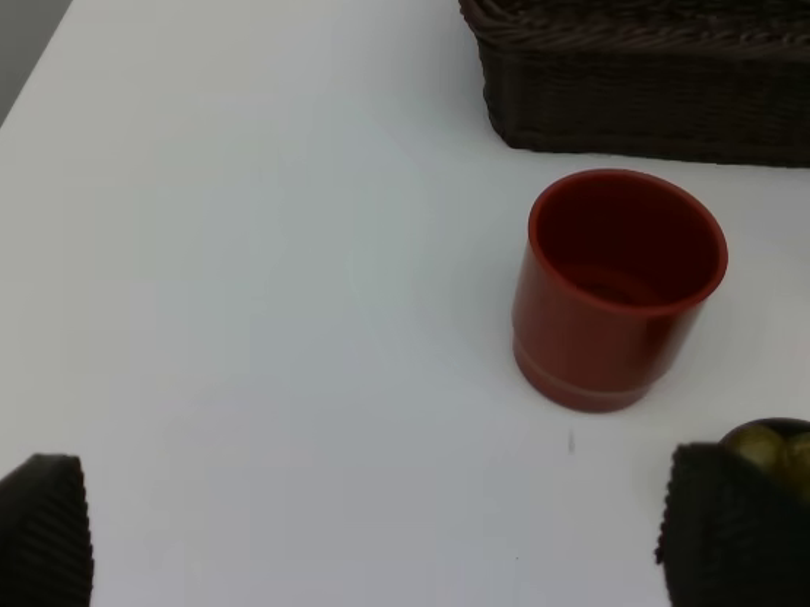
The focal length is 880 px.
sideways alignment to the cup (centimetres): 13.0 to the right
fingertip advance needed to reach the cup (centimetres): 28.7
